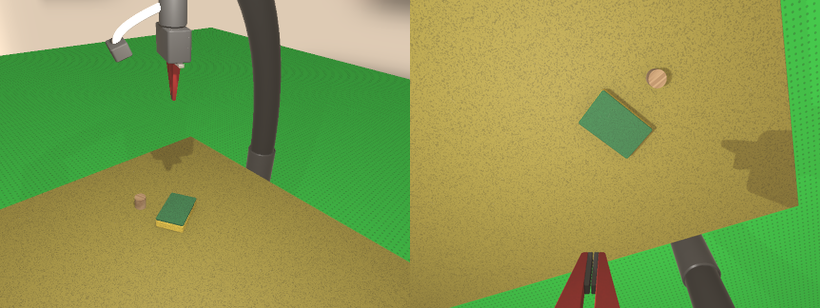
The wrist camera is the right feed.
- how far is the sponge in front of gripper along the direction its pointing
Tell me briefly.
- Approx. 292 millimetres.
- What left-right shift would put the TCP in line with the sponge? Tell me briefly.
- About 12 millimetres right, I think.
